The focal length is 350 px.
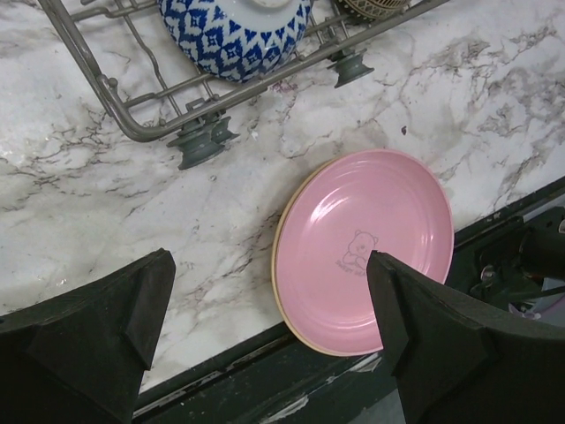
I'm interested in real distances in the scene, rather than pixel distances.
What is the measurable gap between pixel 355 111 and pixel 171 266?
25.5cm

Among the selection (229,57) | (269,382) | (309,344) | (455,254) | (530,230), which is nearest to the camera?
(229,57)

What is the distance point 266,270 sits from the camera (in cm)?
32.0

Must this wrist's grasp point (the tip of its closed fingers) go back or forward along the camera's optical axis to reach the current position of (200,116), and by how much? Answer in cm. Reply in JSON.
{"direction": "forward", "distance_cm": 3.1}

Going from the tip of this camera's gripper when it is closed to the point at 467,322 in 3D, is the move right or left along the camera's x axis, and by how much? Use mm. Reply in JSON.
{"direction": "right", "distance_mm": 46}

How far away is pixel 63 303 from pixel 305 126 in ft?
0.87

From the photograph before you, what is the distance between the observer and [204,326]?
29.9 centimetres

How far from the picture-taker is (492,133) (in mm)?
437

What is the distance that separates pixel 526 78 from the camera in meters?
0.45

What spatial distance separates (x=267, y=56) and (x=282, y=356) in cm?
27.0

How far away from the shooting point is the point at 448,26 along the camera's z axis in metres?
0.38

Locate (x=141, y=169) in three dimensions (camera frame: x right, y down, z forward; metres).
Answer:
(-0.109, -0.036, 0.262)

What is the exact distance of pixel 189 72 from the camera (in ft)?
0.88

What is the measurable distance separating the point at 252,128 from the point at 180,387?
0.23m

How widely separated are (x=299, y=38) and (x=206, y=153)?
13.2 cm

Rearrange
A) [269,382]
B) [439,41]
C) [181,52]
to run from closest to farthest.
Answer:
[181,52], [269,382], [439,41]

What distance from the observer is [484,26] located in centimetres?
40.7

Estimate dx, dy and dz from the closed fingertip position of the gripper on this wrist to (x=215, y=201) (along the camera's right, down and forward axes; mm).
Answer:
(-52, -31, 142)

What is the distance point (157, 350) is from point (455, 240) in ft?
1.18

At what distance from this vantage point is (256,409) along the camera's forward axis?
33.3 centimetres

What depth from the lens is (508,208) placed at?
0.47 m

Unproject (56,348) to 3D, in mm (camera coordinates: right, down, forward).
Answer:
(-50, 29, 75)

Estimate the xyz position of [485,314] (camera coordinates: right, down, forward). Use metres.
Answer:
(0.046, 0.023, 0.079)

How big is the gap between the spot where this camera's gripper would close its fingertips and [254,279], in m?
0.17

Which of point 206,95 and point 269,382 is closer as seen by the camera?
point 206,95

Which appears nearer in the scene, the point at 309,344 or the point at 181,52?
the point at 181,52
